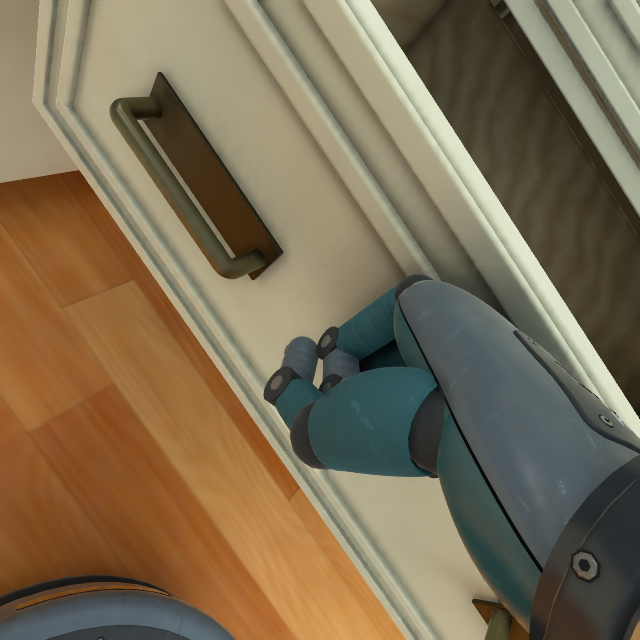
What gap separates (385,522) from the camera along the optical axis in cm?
26.6

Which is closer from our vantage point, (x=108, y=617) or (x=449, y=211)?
(x=449, y=211)

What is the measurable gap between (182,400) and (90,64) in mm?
556

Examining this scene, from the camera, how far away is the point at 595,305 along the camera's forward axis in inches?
21.66

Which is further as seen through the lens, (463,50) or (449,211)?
(463,50)

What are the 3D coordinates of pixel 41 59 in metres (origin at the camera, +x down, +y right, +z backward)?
(-0.174, -0.187, -0.261)

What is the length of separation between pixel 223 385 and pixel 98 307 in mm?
258

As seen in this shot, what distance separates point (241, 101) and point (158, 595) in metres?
0.465

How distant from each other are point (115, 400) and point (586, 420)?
68.4cm

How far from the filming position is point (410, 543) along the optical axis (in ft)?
0.851

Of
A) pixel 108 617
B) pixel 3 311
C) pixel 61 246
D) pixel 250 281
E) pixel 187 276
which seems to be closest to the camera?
pixel 250 281

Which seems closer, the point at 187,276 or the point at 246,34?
the point at 246,34

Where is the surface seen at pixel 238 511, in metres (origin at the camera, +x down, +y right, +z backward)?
(0.336, -0.143, -0.683)

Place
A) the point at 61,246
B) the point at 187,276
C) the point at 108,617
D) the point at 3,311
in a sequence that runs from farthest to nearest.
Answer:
the point at 61,246 > the point at 3,311 > the point at 108,617 > the point at 187,276

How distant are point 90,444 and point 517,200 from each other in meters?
0.723

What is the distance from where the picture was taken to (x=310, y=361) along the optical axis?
16.9 centimetres

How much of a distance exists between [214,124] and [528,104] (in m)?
0.469

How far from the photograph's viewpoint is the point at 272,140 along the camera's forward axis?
18.3 centimetres

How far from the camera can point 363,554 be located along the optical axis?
0.303 metres

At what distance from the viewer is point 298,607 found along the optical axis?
0.684m

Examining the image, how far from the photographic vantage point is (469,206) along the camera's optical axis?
0.140 m

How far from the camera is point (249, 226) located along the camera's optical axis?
0.214 meters

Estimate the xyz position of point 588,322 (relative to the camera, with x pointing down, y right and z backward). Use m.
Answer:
(0.004, 0.389, -0.565)
